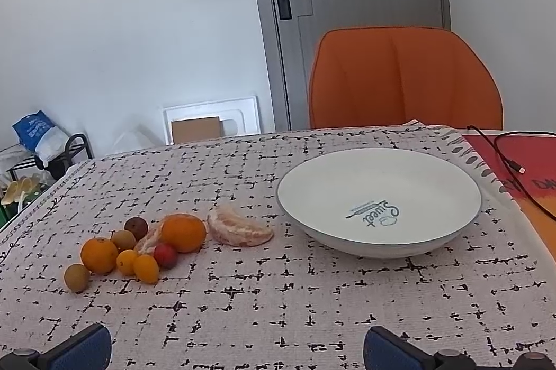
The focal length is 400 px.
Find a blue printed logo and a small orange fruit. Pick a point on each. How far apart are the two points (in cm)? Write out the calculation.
Blue printed logo: pixel (381, 212), depth ≈ 39.1 cm
Small orange fruit: pixel (98, 255), depth ≈ 37.1 cm
Difference across the image ≈ 28.8 cm
Depth difference = 39.1 − 37.1 = 2.0 cm
Total distance = √(difference across the image² + depth difference²) = √(28.8² + 2.0²) = 28.9 cm
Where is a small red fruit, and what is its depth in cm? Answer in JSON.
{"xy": [166, 255], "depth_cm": 36.8}
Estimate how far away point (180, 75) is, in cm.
180.0
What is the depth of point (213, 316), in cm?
30.8
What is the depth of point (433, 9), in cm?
144.2
